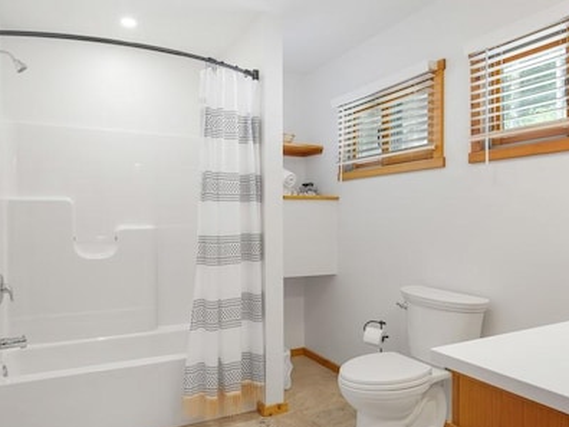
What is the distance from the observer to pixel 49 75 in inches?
109

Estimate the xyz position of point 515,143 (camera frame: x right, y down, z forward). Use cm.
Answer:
(114, -35, 211)

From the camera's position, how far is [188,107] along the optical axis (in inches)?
129

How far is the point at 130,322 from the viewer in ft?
9.43

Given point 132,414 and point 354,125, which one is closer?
point 132,414

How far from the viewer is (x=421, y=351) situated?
2.25 m

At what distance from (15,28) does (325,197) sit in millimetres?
2436

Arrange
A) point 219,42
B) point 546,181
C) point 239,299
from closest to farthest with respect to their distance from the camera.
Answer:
point 546,181, point 239,299, point 219,42

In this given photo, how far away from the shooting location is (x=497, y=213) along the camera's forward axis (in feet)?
7.01

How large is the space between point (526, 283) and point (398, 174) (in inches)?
39.4

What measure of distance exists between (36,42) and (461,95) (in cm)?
279

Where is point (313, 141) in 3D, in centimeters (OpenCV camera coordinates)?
(25, -63, 358)

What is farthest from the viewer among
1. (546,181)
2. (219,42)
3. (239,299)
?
(219,42)

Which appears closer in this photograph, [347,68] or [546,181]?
[546,181]

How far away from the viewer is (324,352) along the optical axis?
10.9ft

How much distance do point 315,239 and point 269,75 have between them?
126cm

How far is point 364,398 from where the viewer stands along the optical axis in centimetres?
194

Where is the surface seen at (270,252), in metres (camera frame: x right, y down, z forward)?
(-0.09, 0.24, 2.53)

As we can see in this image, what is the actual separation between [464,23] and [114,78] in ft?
7.76

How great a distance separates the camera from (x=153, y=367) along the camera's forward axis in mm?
2245

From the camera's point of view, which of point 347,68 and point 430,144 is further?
point 347,68

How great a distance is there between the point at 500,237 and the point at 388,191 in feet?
2.67

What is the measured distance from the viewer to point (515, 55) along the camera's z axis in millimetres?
2086
